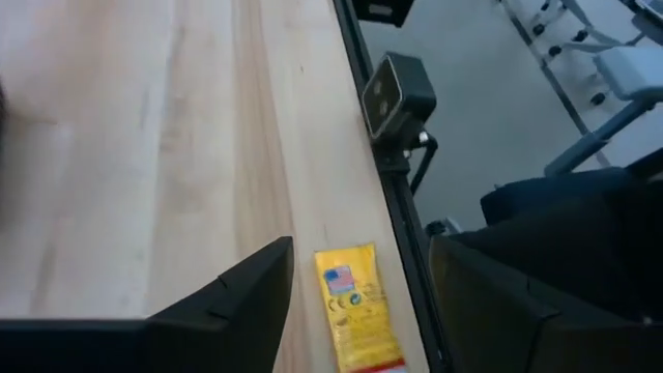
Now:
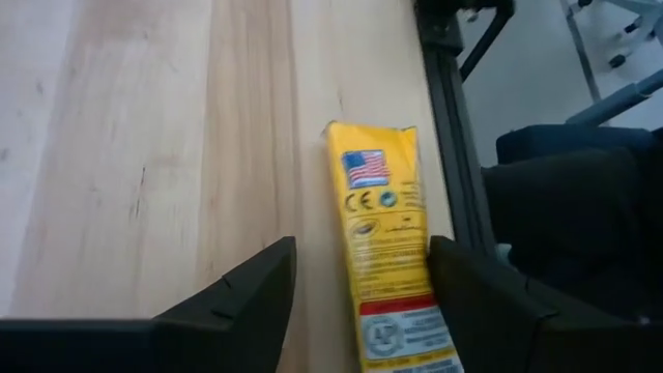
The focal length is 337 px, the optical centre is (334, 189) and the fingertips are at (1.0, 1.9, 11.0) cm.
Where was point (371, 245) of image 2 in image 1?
[347, 332]
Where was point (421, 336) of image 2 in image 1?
out of view
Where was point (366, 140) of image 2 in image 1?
[338, 259]
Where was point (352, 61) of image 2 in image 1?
[330, 198]
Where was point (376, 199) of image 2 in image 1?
[347, 300]
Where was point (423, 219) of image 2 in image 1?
[381, 308]
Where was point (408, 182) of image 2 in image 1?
[368, 284]
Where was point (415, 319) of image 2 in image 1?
out of view
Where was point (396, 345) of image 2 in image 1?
out of view
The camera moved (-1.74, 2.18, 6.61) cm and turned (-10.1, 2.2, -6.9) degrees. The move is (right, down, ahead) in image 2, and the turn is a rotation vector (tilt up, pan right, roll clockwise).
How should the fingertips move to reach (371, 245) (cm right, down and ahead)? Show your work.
Same point in image 1: (347, 332)
Lens distortion: small
With the camera's turn undone = (347, 332) rotated by (10.1, -2.2, 6.9) degrees = (321, 266)
Disparity in x = 321 − 371 = -50 px
Pixels from centre = 321 − 334 = -13 px
Depth = (focal length × move right − pixels from centre × move ahead) ÷ disparity = (337 × (-1.74) − (-13) × 6.61) ÷ (-50) = (-586.38 − (-85.93)) ÷ (-50) = -500.45 ÷ (-50) = 10.0 cm
Right of the camera = (x − centre x) × depth ÷ focal length = (371 − 334) × 10.0 ÷ 337 = 1.1 cm
Down from the camera = (y − centre y) × depth ÷ focal length = (245 − 189) × 10.0 ÷ 337 = 1.7 cm
From the fingertips = (right, down, depth) − fingertips = (1.1, 1.7, 10.0) − (1.0, 1.9, 11.0) = (0.1, -0.2, -1.0) cm
Between the fingers? yes
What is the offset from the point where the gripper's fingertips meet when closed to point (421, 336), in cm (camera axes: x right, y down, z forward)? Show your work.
Same point in image 1: out of view, so can't triangulate
Depth ≈ 9.6 cm
Right of the camera = (x − centre x) × depth ÷ focal length = (421 − 334) × 9.6 ÷ 337 = 2.5 cm
Down from the camera = (y − centre y) × depth ÷ focal length = (336 − 189) × 9.6 ÷ 337 = 4.2 cm
From the fingertips = (right, down, depth) − fingertips = (2.5, 4.2, 9.6) − (1.0, 1.9, 11.0) = (1.5, 2.3, -1.4) cm
Between the fingers? maybe
